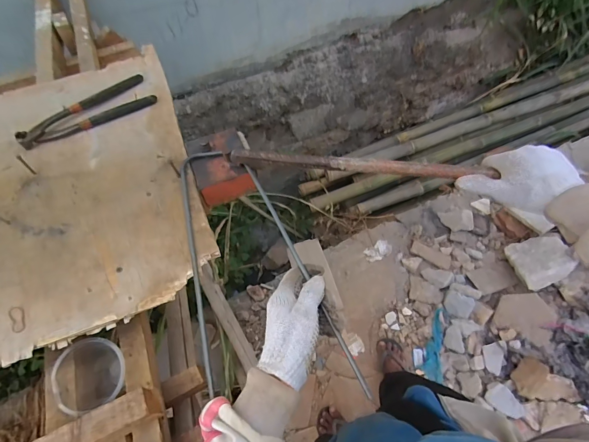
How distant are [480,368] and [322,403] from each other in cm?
59.7

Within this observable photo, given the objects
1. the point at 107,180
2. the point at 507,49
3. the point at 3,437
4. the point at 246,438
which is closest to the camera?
the point at 246,438

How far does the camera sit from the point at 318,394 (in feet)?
4.306

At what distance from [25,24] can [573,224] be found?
1.418m

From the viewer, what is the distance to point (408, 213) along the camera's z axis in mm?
1657

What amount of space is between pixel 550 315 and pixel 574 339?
10.1 cm

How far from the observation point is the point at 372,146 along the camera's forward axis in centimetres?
184.5

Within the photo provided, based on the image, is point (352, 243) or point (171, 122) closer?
point (171, 122)

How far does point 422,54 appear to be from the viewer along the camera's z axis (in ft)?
5.649

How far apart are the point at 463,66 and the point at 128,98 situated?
72.04 inches

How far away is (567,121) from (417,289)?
1386 mm

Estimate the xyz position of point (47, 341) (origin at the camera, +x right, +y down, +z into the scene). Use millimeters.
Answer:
(-309, 151, 432)

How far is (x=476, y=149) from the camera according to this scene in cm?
187.1

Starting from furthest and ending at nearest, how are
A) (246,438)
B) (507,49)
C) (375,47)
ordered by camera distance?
(507,49)
(375,47)
(246,438)

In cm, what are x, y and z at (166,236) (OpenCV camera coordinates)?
(-18.4, 2.3, 49.6)

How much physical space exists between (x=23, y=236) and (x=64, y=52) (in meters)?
0.656

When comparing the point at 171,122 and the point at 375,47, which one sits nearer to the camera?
the point at 171,122

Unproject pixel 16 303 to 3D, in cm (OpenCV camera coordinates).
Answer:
(-36.3, 10.8, 45.0)

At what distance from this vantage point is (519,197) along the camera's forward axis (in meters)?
0.458

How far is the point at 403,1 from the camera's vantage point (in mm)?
1514

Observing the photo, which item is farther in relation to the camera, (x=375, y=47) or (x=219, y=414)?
(x=375, y=47)

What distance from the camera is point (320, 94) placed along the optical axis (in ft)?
5.382

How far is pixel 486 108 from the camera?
1953mm
